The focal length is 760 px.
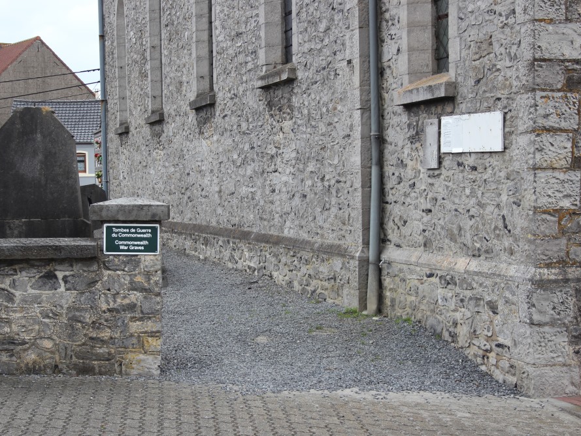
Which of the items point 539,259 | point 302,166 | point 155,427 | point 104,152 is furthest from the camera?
point 104,152

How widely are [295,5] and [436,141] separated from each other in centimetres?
433

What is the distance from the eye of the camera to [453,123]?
7660 mm

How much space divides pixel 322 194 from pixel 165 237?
8495 millimetres

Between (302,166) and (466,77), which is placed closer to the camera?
(466,77)

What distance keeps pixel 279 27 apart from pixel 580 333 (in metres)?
7.55

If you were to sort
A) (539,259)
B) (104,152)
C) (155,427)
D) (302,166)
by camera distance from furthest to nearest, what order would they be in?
(104,152) → (302,166) → (539,259) → (155,427)

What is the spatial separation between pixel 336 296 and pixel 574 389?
4074mm

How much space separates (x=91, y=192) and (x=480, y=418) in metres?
10.3

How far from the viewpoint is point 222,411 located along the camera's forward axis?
5.67m

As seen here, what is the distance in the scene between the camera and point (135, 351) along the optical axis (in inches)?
257

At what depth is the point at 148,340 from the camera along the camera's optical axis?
6534 mm

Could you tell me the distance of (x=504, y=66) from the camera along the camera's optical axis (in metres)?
6.95

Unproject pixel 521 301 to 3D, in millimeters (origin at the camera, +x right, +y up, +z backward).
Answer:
(1956, -709, -6505)

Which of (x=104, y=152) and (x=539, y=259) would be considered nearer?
(x=539, y=259)

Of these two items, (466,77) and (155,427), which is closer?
(155,427)

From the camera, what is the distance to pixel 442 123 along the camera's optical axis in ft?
25.7

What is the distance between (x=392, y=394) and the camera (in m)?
6.46

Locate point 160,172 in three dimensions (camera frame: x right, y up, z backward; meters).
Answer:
(-3.22, 1.13, -18.85)

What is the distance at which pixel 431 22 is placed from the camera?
8.51 m

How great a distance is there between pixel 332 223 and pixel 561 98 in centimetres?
436

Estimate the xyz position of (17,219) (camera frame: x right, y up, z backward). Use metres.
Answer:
(-3.04, -0.01, -8.49)

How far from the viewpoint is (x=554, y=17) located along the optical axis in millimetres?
6493
